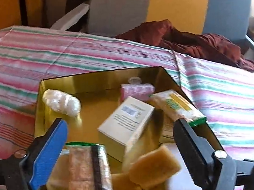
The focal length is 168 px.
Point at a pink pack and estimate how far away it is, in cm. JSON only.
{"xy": [137, 92], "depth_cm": 33.4}
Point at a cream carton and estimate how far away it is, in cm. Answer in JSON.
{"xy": [126, 123], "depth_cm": 24.5}
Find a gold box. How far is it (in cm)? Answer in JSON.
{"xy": [89, 106], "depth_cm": 33.7}
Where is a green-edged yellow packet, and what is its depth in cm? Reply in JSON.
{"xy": [175, 104], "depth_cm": 28.2}
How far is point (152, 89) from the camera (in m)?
0.340
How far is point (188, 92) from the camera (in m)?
0.405
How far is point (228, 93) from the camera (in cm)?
41.1
